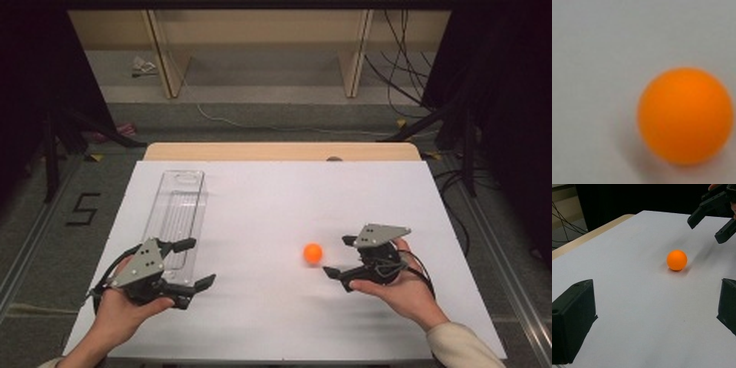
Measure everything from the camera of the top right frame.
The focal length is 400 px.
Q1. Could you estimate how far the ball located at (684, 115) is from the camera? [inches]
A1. Roughly 5.9 in.

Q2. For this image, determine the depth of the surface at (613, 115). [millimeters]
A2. Estimated at 195 mm.

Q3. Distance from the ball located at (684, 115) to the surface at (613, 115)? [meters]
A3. Looks like 0.054 m.

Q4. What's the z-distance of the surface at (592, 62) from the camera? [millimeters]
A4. 216 mm.

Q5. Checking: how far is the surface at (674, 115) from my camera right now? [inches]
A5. Roughly 6.0 in.

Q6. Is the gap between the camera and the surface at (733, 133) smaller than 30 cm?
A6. yes

